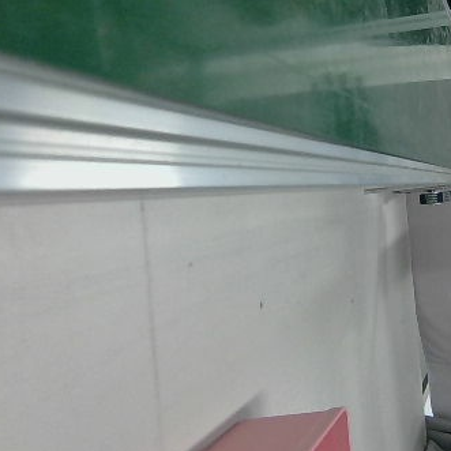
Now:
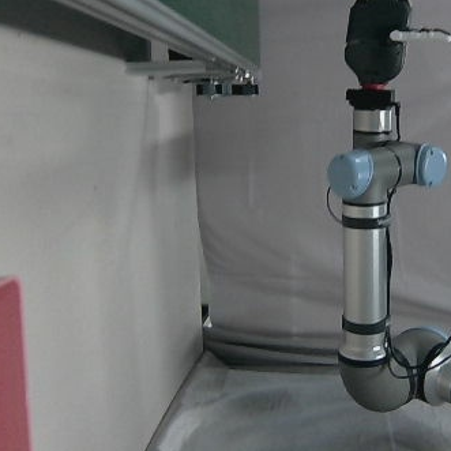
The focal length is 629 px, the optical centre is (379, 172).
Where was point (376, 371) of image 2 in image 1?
out of view
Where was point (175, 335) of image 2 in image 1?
[407, 427]
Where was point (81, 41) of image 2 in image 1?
hidden
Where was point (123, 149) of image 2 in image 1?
[366, 261]
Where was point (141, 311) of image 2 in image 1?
[384, 407]
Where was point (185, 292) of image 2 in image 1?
[412, 384]
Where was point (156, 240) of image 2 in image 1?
[390, 338]
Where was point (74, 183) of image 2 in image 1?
[339, 300]
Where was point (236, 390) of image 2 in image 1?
out of view
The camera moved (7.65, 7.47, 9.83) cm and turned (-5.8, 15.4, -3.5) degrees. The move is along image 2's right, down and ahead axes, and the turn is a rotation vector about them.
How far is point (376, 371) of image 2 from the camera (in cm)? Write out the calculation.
Same point in image 1: out of view, so can't triangulate
Depth by eye ≈ 106.8 cm
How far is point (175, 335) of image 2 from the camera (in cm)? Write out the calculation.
Same point in image 1: (407, 427)
Lens distortion: small
With the camera's turn undone = (407, 427) rotated by (5.8, -15.4, 3.5) degrees = (224, 357)
Parallax in x = 224 − 175 = 49 px
Pixels from centre = 224 − 379 = -155 px
Depth = (focal length × move right − pixels from centre × move ahead) / parallax = (629 × 7.65 − (-155) × 9.83) / 49 = (4811.85 − (-1523.65)) / 49 = 6335.5 / 49 = 129.3 cm
